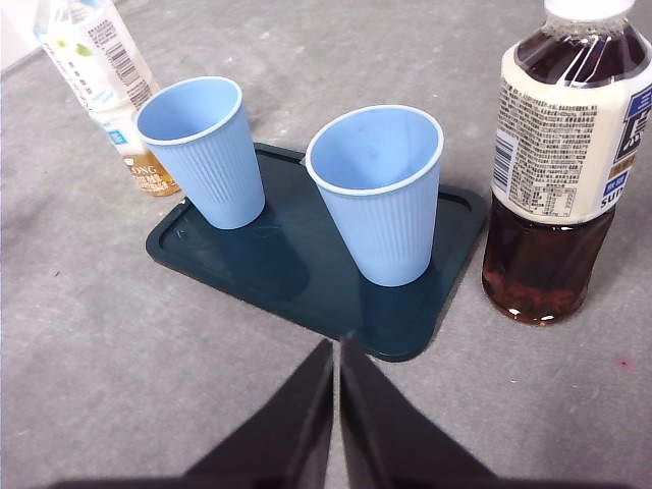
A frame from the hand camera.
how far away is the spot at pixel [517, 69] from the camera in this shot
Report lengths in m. 0.189
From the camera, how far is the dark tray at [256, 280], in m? 0.358
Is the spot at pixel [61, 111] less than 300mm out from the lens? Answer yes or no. no
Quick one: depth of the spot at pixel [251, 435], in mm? 77
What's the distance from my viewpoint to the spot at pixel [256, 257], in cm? 37.3
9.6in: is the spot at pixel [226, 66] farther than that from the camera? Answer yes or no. yes
